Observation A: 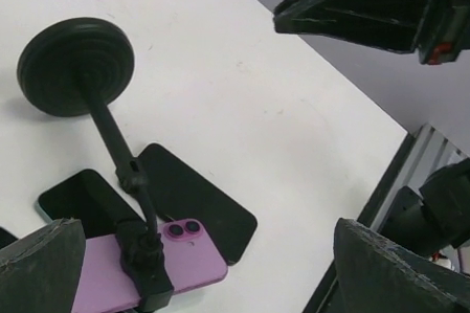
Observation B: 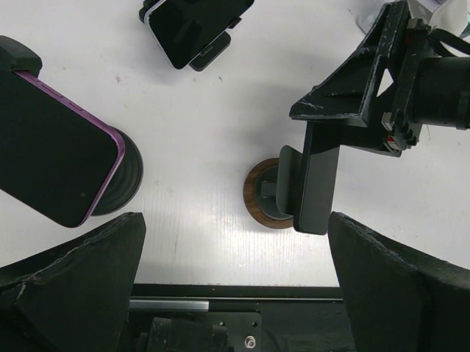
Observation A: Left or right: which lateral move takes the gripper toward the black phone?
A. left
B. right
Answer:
A
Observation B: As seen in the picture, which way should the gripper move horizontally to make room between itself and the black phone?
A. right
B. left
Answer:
A
